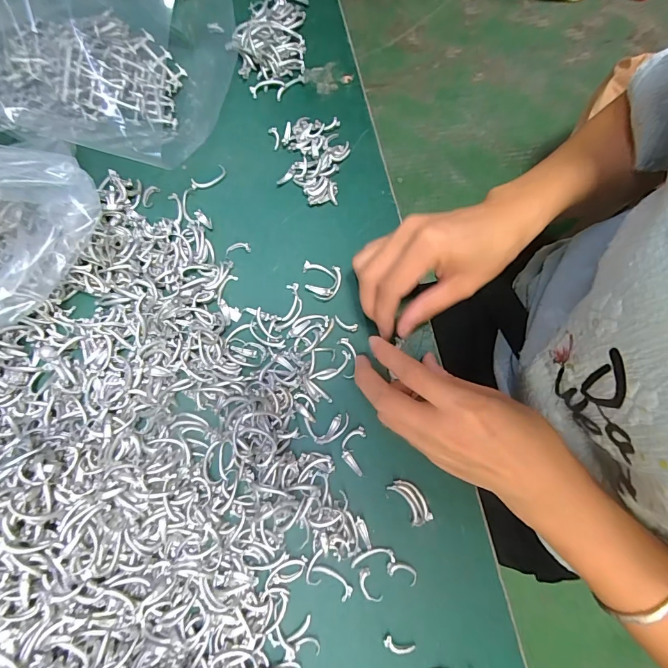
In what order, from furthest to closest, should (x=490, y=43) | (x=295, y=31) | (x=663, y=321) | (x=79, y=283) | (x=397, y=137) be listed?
(x=490, y=43) > (x=397, y=137) > (x=295, y=31) > (x=79, y=283) > (x=663, y=321)

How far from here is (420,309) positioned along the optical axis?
0.877ft

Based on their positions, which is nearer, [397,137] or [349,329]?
[349,329]

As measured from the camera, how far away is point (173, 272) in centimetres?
29.7

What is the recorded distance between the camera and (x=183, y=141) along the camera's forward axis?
310 mm

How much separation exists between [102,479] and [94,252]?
166mm

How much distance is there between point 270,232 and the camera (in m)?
0.317

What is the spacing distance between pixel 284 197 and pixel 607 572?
0.345 meters

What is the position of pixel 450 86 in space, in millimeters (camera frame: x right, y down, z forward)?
(380, -811, 1257)

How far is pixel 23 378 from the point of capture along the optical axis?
0.282 meters

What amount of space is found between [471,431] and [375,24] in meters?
1.549

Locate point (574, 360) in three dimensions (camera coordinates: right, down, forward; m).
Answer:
(0.147, 0.016, 0.235)

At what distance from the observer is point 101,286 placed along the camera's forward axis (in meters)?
0.299

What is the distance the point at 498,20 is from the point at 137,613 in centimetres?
182.1

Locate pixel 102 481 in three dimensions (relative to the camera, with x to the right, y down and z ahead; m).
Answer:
(-0.152, 0.097, 0.253)

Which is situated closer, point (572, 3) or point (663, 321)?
point (663, 321)

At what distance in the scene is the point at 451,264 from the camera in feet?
0.810

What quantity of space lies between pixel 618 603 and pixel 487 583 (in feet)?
0.248

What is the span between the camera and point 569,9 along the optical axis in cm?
134.9

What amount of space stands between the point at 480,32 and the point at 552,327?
1501mm

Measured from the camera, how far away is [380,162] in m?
0.330

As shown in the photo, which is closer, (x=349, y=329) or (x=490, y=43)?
(x=349, y=329)

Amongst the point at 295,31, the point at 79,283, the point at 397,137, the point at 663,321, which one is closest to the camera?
the point at 663,321
